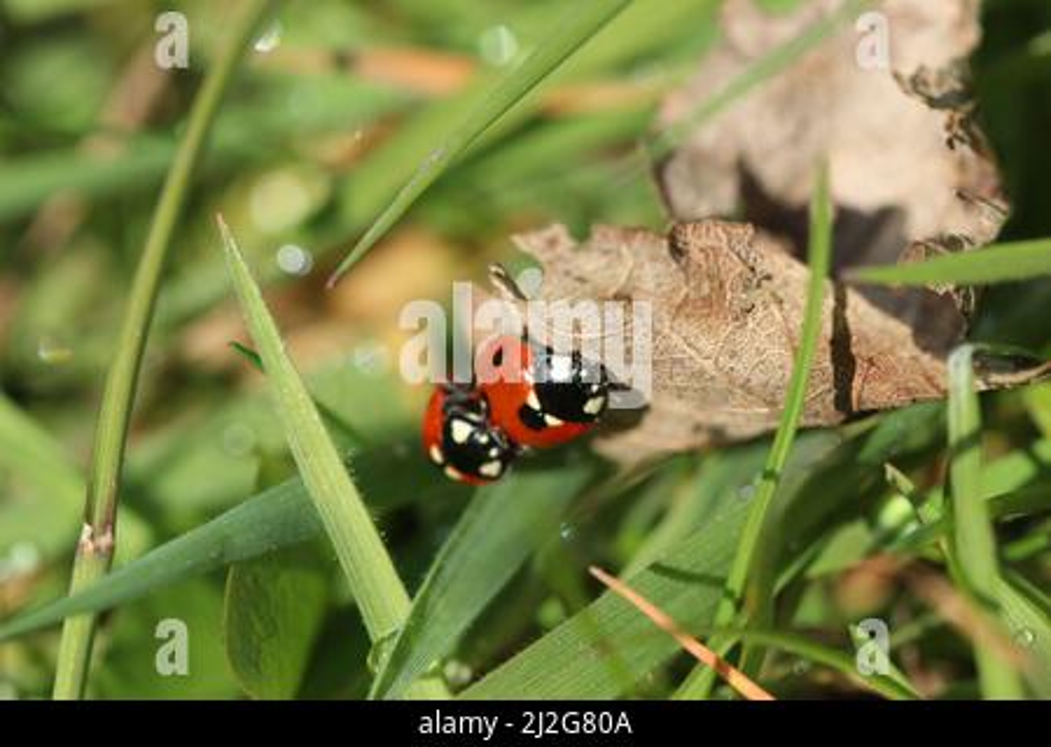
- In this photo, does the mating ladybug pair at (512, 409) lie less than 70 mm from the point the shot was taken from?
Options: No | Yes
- No
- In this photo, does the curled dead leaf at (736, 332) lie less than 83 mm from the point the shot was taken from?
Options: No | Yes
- No
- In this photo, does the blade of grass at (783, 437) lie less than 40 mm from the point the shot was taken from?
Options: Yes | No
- No
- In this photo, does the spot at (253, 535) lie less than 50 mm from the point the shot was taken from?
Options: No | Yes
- No
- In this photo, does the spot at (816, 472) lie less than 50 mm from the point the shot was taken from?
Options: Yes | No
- No
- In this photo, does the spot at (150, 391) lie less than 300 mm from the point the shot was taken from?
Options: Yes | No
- Yes
